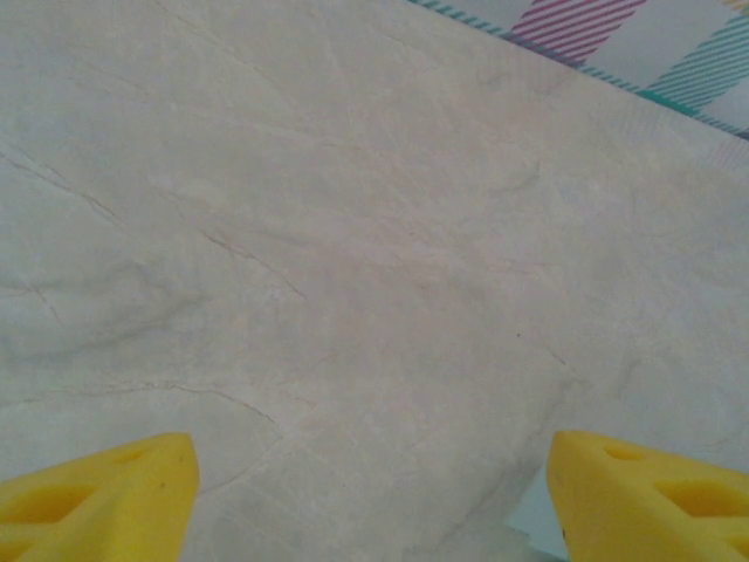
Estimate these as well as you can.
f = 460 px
**Question:** Robot, is the paper box near (533,521) under 3 inches from your finger tips?
**Answer:** no

